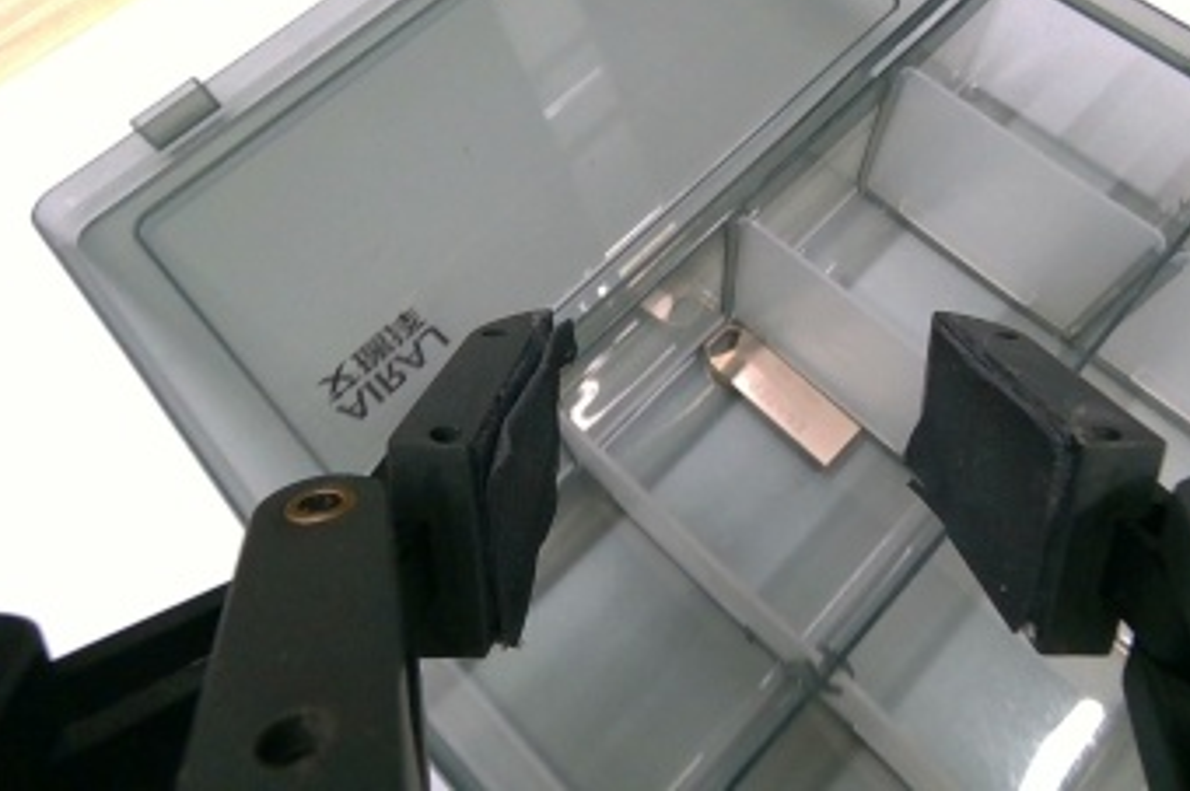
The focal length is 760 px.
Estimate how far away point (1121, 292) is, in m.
0.149
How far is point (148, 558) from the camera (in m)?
0.158
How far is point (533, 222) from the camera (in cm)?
18.4
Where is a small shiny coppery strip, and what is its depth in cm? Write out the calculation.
Pixel: (785, 400)
Endpoints: (714, 339), (845, 450)
Apparent size = √((845 - 714)² + (450 - 339)²) = 172 px
Physical size ≈ 3.8 cm
Distance = focal length · physical size / apparent size = 760 · 3.8 / 172 = 16.8 cm
